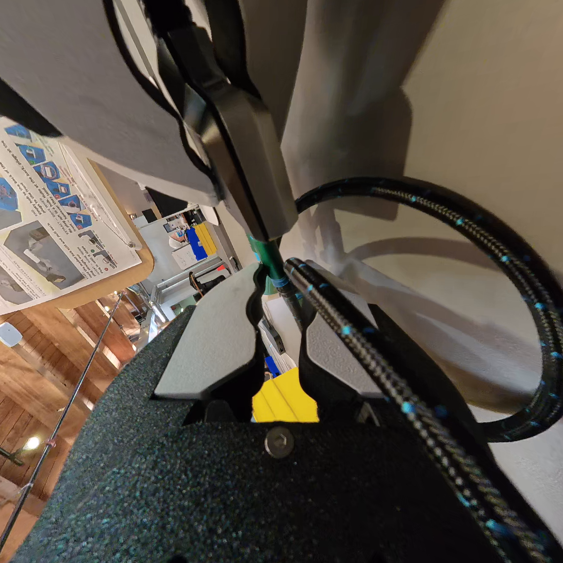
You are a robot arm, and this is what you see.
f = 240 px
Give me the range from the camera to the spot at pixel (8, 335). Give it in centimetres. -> 258.9 centimetres
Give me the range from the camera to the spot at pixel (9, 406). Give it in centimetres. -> 266.9 centimetres
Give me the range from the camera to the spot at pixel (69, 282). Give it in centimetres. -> 47.0 centimetres
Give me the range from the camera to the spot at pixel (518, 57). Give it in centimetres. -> 4.7 centimetres
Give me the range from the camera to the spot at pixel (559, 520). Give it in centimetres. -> 9.1 centimetres
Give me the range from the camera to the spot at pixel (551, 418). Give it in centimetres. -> 6.8 centimetres
